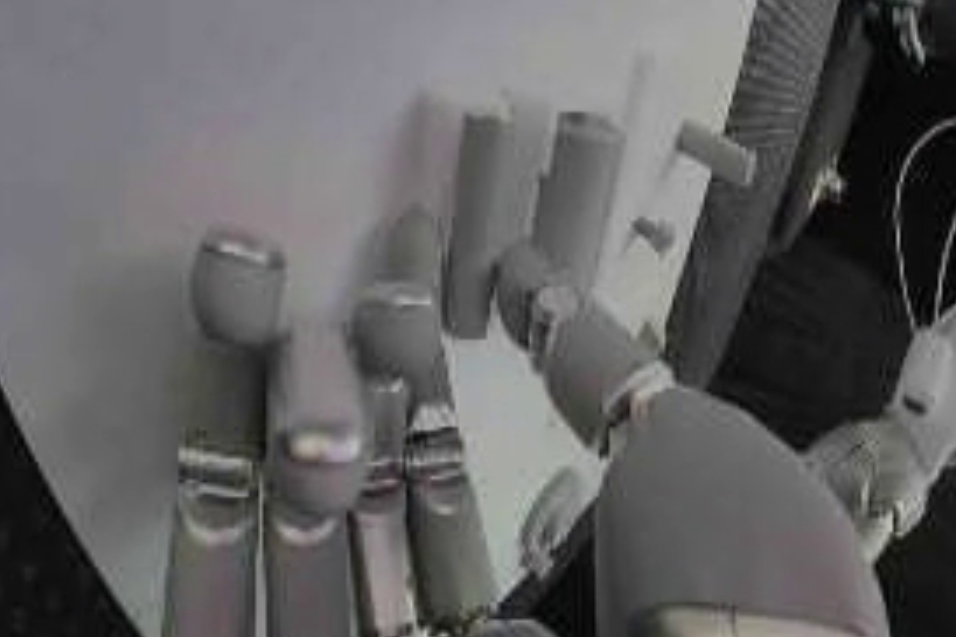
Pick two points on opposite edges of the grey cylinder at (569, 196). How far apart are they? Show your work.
Actual size ≈ 2.3 cm
Edges: (539, 190), (611, 206)
Apparent size = √((611 - 539)² + (206 - 190)²) = 74 px
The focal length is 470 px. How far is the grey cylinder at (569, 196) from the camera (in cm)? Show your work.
Distance = focal length · actual size / apparent size = 470 · 2.3 / 74 = 14.6 cm
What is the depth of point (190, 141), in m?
0.078
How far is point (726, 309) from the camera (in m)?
0.635
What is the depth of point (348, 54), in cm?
9.6
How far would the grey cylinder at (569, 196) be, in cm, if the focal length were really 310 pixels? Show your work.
Distance = focal length · actual size / apparent size = 310 · 2.3 / 74 = 9.6 cm
